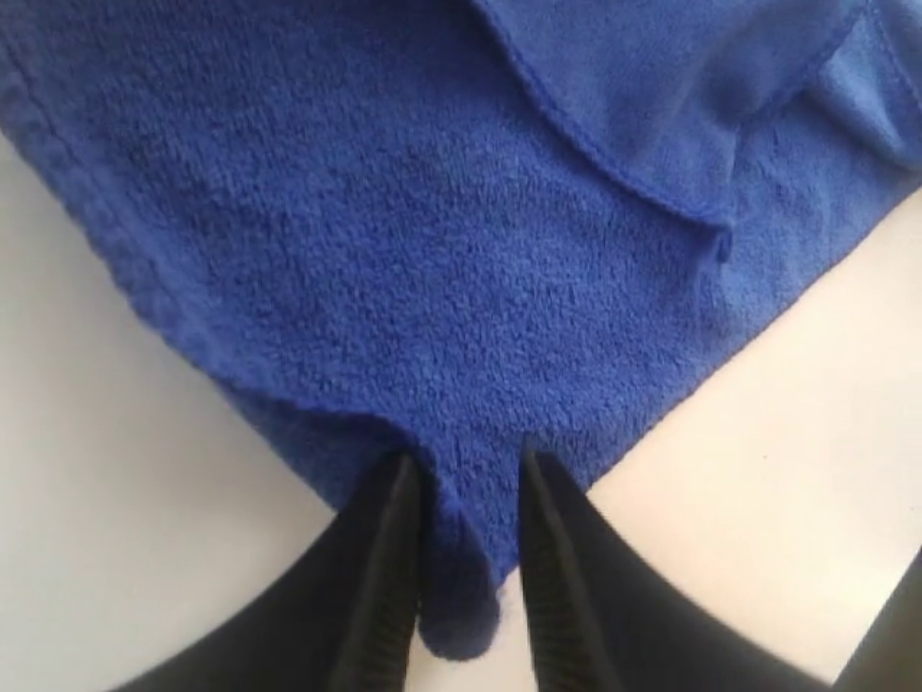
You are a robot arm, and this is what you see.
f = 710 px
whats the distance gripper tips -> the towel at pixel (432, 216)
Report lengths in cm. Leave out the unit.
5.5
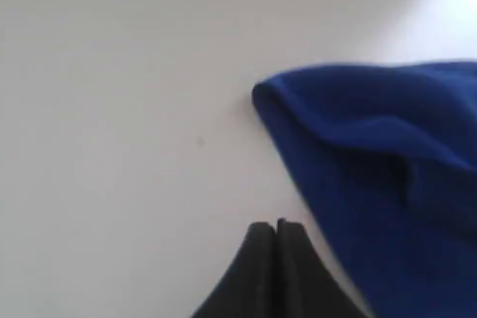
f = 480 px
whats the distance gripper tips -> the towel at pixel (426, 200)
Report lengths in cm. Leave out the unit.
17.1
